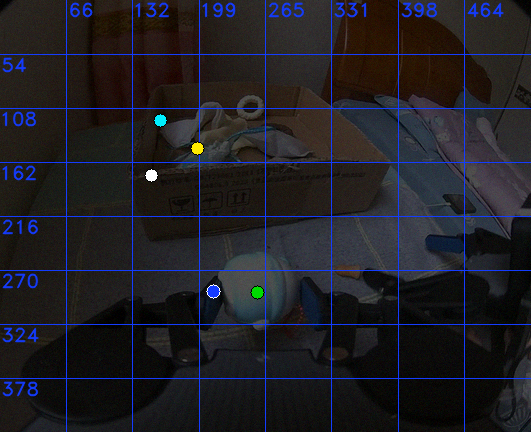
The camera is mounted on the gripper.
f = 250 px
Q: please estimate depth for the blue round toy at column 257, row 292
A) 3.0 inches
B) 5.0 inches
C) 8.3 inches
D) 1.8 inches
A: B)
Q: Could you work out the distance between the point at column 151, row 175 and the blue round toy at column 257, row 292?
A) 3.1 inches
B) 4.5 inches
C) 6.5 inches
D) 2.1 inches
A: B)
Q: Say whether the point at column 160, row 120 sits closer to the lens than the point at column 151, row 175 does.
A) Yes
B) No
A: B)
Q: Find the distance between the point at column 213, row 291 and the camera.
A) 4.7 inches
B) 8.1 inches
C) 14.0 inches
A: A)
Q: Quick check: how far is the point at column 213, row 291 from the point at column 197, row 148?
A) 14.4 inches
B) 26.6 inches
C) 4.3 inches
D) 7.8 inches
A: D)
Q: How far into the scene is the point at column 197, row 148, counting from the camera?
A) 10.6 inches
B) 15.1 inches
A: A)
